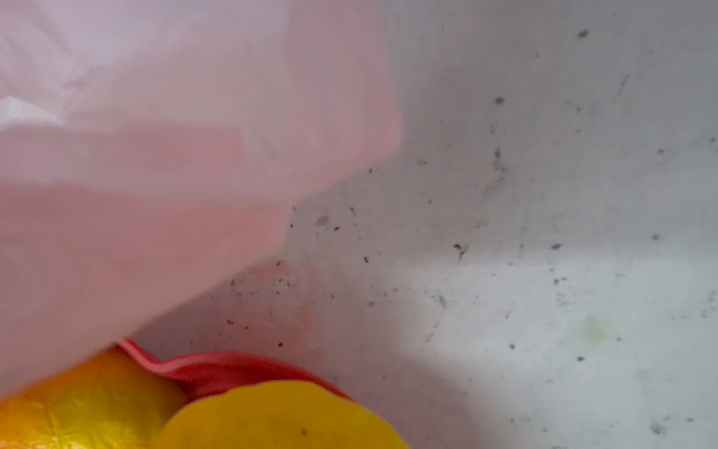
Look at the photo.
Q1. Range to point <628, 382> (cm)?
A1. 15.7 centimetres

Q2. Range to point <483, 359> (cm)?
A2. 15.7 centimetres

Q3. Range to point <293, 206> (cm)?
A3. 14.8 centimetres

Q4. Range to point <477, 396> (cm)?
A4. 15.9 centimetres

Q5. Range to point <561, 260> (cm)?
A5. 15.1 centimetres

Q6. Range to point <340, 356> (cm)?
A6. 15.7 centimetres

